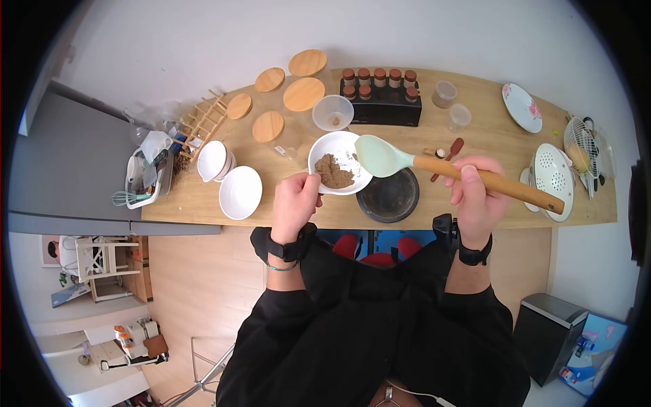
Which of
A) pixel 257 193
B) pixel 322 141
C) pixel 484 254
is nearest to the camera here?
pixel 484 254

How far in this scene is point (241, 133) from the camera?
24.26 inches

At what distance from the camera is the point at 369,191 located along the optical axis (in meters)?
0.482

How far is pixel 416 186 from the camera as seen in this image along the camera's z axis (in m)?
0.415

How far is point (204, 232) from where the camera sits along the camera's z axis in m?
1.533

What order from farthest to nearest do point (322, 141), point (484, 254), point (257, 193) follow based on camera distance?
point (257, 193) → point (322, 141) → point (484, 254)

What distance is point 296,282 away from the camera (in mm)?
354

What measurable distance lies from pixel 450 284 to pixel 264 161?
0.562m

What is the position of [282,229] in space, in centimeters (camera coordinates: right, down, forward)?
(-6.9, 2.4, 31.3)

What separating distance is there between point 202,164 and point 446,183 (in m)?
0.606

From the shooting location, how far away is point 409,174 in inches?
16.51

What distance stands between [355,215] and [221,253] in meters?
1.400

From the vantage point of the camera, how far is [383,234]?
1.084 m

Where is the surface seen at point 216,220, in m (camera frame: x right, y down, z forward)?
(-0.365, 0.025, 0.613)

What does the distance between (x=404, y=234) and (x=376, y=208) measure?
2.182ft

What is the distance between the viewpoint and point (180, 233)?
1610 mm

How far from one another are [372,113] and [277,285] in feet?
1.528

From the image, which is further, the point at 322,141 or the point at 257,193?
the point at 257,193

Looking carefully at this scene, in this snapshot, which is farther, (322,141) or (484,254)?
(322,141)

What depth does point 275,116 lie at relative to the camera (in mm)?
460

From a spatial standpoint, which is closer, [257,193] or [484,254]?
[484,254]

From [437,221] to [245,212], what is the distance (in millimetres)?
460

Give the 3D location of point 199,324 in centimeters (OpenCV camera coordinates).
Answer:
(-137.0, 118.0, 167.7)
